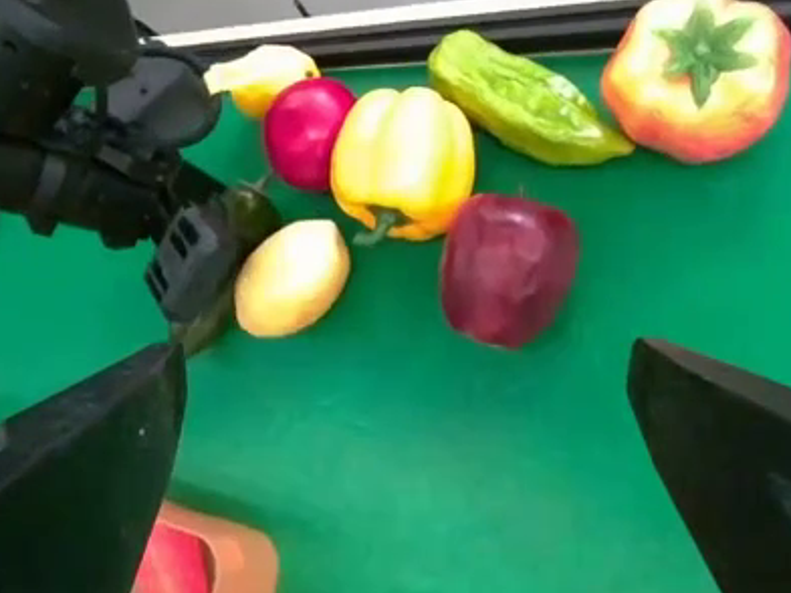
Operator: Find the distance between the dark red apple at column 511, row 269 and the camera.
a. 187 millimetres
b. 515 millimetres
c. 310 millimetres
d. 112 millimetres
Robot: c
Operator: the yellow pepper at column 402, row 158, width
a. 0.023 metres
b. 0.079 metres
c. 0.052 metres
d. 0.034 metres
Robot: b
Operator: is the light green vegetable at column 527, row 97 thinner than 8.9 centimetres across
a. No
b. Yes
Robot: b
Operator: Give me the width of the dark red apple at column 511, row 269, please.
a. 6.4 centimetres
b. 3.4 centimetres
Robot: a
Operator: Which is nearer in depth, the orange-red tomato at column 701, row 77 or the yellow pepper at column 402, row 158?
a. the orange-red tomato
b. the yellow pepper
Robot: a
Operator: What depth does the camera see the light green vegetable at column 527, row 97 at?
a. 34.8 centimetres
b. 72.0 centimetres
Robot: a
